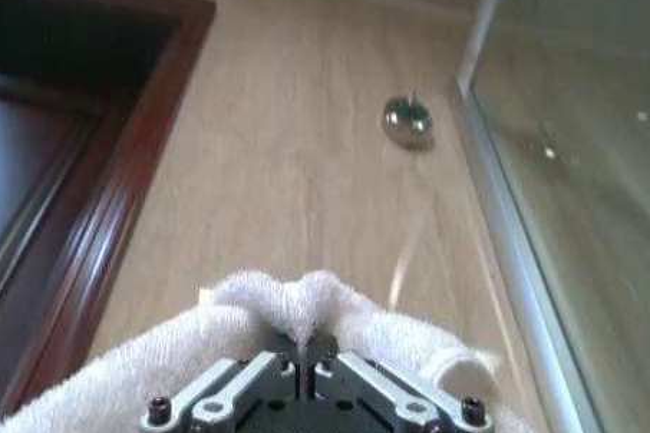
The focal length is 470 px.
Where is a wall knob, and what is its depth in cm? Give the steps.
Pixel: (409, 119)
Edge pixels: (382, 122), (431, 122)
Apparent size = 431 - 382 = 49 px
True size ~ 8.1 cm
Distance = focal length * true size / apparent size = 470 * 8.1 / 49 = 77.7 cm
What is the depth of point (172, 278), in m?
0.520
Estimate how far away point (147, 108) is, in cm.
70.6
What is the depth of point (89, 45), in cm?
90.4
